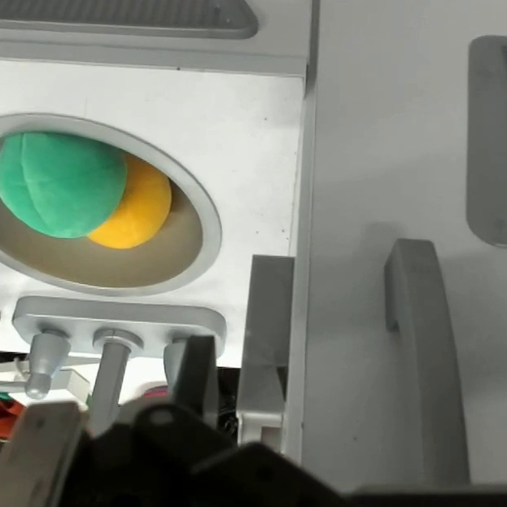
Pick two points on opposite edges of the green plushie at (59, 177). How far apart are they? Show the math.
Real span ≈ 5.4 cm
Edge pixels: (46, 234), (70, 135)
Span in the image = √((70 - 46)² + (234 - 135)²) = 102 px
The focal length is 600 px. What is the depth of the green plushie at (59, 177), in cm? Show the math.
Distance from the camera = focal length · real span / span in the image = 600 · 5.4 / 102 = 31.8 cm
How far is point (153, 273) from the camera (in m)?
0.401
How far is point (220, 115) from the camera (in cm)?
28.2
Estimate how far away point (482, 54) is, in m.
0.278
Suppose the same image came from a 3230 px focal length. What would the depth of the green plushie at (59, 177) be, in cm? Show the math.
Distance from the camera = focal length · real span / span in the image = 3230 · 5.4 / 102 = 171.0 cm
